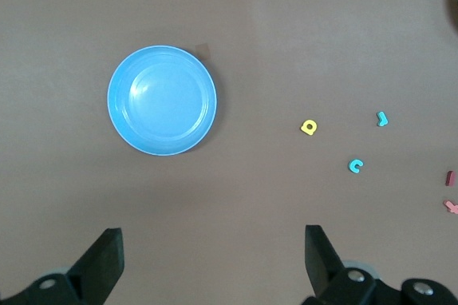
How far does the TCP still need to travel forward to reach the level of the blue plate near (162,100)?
16.4 inches
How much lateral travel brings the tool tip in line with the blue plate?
5.0 inches to the left
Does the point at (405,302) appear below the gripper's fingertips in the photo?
yes
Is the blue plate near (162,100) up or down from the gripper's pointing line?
up
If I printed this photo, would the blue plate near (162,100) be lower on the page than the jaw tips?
no
